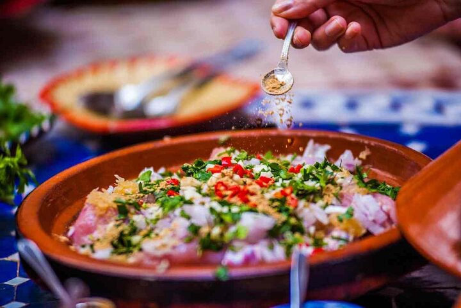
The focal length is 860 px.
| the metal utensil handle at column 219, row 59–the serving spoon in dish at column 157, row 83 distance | 5.1 inches |
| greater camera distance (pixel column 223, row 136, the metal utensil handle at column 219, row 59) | The metal utensil handle at column 219, row 59 |
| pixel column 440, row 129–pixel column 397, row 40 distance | 5.6 inches |
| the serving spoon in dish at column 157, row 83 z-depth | 38.4 inches |
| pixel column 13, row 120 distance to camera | 33.9 inches |
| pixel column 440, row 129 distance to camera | 34.1 inches |
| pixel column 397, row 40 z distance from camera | 30.1 inches |
